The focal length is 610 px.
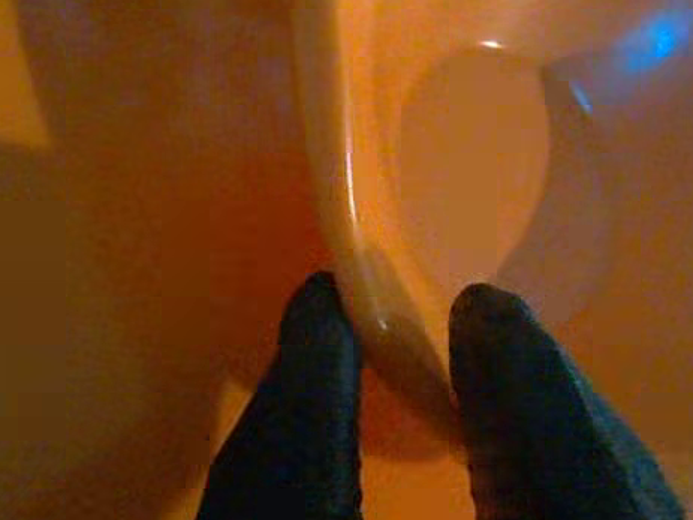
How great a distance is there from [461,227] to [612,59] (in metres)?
0.080

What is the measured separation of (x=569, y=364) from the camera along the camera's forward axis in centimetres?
7.4

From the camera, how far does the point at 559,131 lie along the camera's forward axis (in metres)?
0.179

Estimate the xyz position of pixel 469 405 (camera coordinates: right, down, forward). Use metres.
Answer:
(0.016, 0.019, 0.079)

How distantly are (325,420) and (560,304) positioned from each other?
0.386 feet

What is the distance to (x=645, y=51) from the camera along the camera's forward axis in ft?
0.607

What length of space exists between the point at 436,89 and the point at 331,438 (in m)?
0.116

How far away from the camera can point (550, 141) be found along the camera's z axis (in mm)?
177

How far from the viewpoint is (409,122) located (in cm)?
15.0

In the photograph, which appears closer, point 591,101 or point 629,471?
point 629,471

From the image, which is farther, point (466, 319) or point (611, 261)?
point (611, 261)

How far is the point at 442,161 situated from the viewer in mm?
154

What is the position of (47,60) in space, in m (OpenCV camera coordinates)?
(-0.056, -0.037, 0.114)

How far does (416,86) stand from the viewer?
15.4cm

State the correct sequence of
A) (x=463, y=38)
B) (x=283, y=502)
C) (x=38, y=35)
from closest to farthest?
(x=283, y=502) → (x=38, y=35) → (x=463, y=38)

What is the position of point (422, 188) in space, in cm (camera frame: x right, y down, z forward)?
(1.9, -1.7, 14.8)

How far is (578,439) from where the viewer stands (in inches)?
2.51

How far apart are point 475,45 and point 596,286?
0.252ft

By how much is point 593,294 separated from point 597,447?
11.8cm

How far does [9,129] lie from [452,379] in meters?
0.086

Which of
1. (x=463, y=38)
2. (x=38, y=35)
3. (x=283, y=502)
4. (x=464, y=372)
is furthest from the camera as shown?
(x=463, y=38)

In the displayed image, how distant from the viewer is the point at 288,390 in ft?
0.228

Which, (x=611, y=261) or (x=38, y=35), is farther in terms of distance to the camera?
(x=611, y=261)
